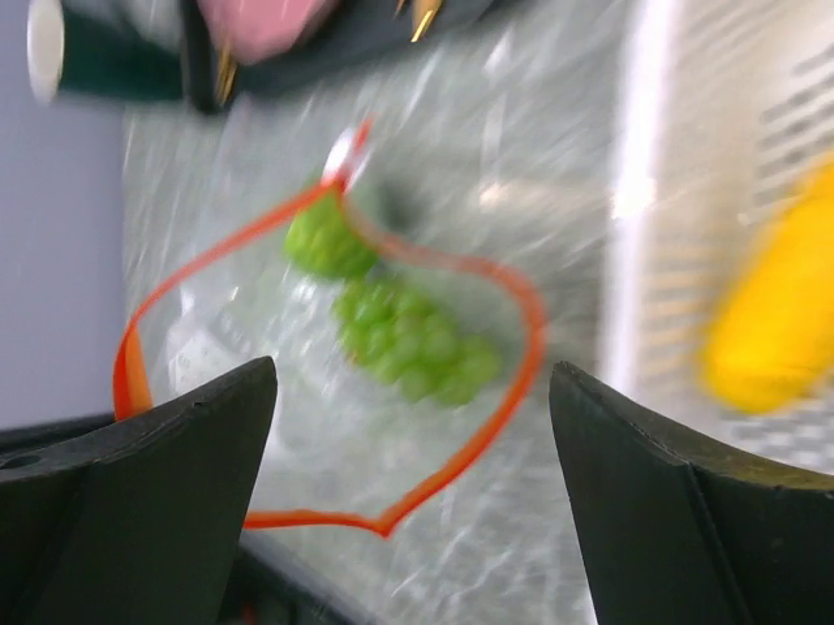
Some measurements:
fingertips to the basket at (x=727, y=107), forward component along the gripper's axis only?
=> 5.5 in
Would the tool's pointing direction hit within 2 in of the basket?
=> No
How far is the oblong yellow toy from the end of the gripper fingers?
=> 5.4 in
